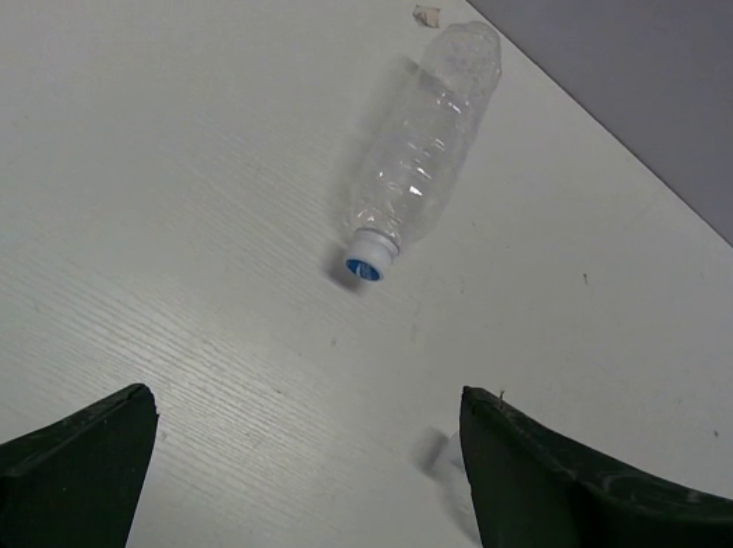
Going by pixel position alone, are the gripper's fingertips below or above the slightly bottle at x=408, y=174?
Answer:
below
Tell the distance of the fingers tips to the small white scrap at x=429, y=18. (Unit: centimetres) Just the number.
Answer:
44.1
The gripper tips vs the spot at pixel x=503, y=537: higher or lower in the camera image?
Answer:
higher
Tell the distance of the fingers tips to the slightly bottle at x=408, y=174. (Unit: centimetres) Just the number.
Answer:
31.1
